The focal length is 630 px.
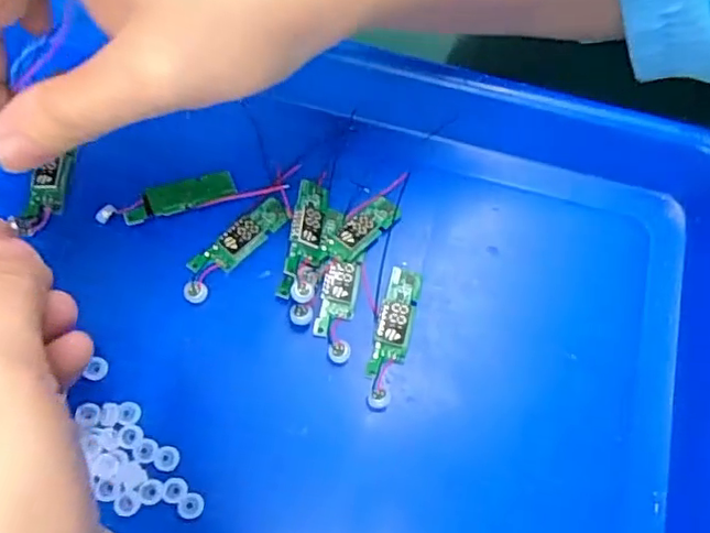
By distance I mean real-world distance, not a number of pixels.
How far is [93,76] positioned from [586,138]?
182mm

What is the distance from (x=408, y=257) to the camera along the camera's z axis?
247 mm

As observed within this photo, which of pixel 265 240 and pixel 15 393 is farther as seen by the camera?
pixel 265 240

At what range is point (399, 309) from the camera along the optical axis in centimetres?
23.1

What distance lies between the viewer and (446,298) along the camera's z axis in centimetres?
23.7

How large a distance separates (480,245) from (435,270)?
0.02m

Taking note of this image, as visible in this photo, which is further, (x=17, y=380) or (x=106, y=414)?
(x=106, y=414)

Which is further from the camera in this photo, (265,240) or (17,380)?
(265,240)

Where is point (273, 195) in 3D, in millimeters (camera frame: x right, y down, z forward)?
(-32, -28, 252)

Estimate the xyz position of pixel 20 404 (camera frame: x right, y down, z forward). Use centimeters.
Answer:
(-6.8, 2.8, 13.5)

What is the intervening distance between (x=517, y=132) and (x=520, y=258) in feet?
0.17

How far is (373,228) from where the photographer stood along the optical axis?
0.24m

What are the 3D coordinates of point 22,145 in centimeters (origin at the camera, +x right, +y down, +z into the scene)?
(-9.3, -3.4, 18.3)

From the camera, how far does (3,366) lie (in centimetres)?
13.8

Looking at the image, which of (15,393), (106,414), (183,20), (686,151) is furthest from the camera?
(686,151)

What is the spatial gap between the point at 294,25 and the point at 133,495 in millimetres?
155

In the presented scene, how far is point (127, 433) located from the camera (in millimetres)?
218

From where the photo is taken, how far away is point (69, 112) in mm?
178

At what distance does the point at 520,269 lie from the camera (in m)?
0.25

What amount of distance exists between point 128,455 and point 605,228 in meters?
0.20

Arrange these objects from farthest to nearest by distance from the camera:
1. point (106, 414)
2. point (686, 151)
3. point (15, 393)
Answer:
point (686, 151), point (106, 414), point (15, 393)

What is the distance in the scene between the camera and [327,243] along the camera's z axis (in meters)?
0.24

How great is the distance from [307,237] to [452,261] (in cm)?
5.8
